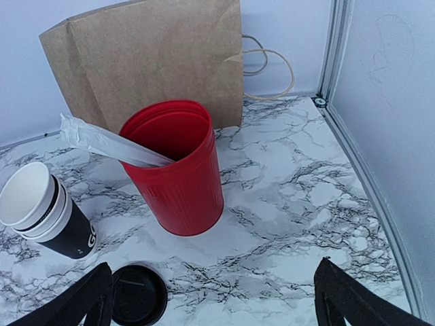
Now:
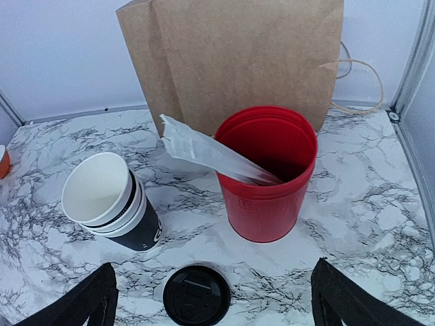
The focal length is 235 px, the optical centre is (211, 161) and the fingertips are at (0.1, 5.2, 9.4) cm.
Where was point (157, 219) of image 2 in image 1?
[89, 225]
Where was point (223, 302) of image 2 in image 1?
[159, 297]
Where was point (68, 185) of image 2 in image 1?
[2, 196]
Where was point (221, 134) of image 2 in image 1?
[128, 133]
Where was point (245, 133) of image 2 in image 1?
[152, 130]
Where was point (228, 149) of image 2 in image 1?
[125, 139]
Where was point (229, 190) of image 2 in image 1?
[137, 180]
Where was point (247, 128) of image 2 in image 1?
[154, 126]
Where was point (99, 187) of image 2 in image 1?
[24, 193]
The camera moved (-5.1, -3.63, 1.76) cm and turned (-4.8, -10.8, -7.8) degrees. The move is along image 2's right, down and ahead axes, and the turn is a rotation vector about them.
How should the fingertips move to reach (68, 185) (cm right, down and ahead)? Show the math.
Match in image 1: (2, 196)
Lens distortion: noticeable, but triangulation still works here
Corrected for the turn = (2, 196) rotated by (4.8, 10.8, 7.8) degrees = (70, 151)
Parallax in y = 151 - 185 = -34 px
Pixels from centre = 151 - 161 = -10 px
Depth = (focal length × move down - pixels from centre × move ahead) / parallax = (235 × (-3.63) - (-10) × 1.76) / (-34) = (-853.05 - (-17.6)) / (-34) = -835.45 / (-34) = 24.6 cm
Right of the camera ≈ -17.2 cm
Down from the camera ≈ 2.9 cm
From the fingertips = (right, down, depth) - fingertips = (-17.2, 2.9, 24.6) - (0.1, 5.2, 9.4) = (-17.3, -2.3, 15.2) cm
Between the fingers? no
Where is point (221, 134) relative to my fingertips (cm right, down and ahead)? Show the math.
Match in image 1: (128, 133)
Lens distortion: too large to triangulate
Estimated depth ≈ 24.7 cm
Right of the camera = (x - centre x) × depth / focal length = (221 - 211) × 24.7 / 235 = 1.1 cm
Down from the camera = (y - centre y) × depth / focal length = (134 - 161) × 24.7 / 235 = -2.8 cm
From the fingertips = (right, down, depth) - fingertips = (1.1, -2.8, 24.7) - (0.1, 5.2, 9.4) = (1.0, -8.0, 15.3) cm
Between the fingers? no
